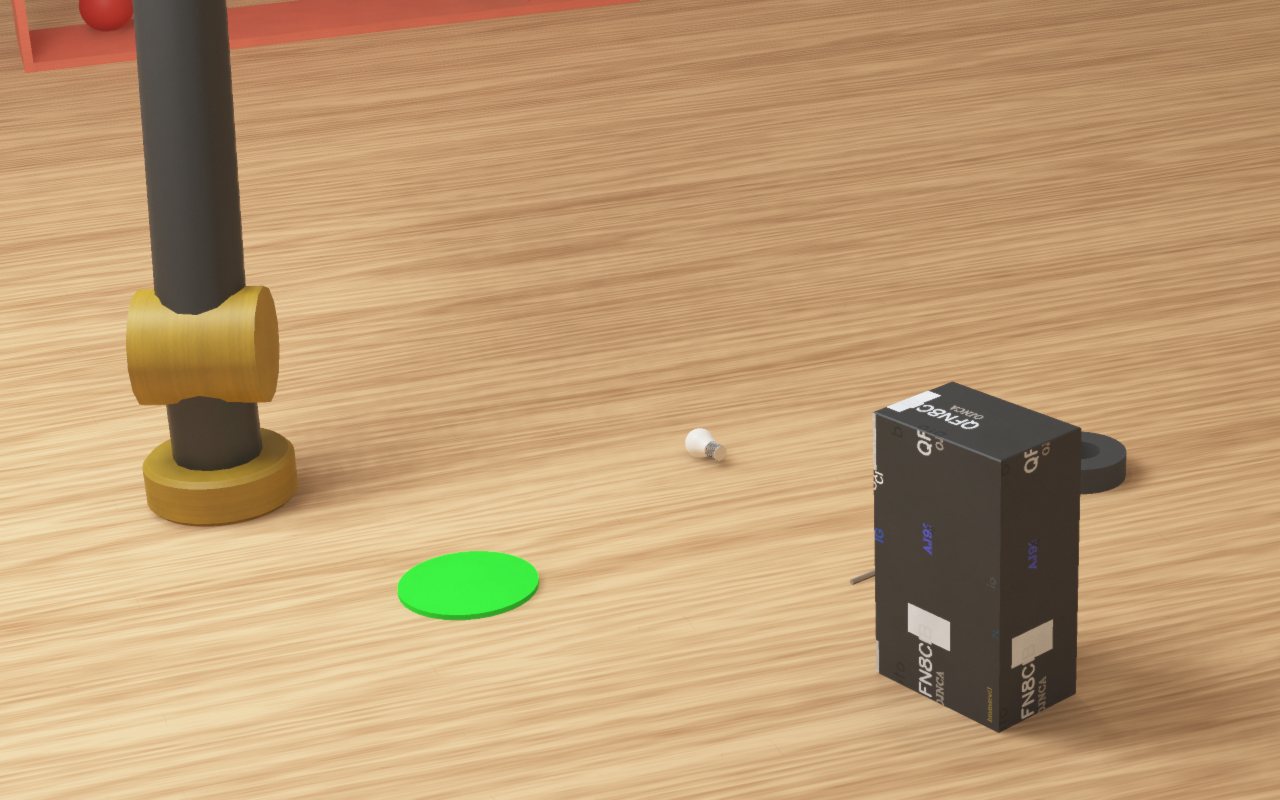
The box near (977,553) — how long is it (centimeters)? Answer in a sentence.
Along its longest axis, the box near (977,553) measures 19 centimeters.

Can you estimate how wide the box near (977,553) actually is (centimeters)? Answer in a sentence.
The real width of the box near (977,553) is roughly 12 centimeters.

Camera distance of the box near (977,553) (centimeters)? Answer in a sentence.
The box near (977,553) lies at roughly 137 centimeters from the camera.

depth from camera for the bulb near (704,445)
Give it in centimeters. Answer in a sentence.
The distance between the lens and the bulb near (704,445) is 178 centimeters.

